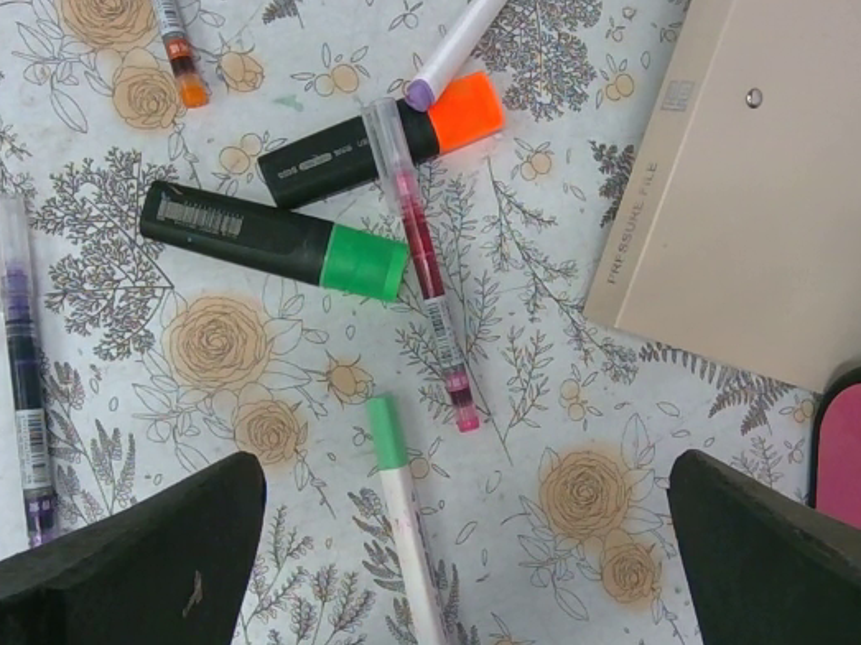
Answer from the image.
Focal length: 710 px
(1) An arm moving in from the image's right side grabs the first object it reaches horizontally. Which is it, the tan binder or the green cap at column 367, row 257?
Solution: the tan binder
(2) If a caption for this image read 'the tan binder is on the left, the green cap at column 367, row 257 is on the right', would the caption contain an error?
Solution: yes
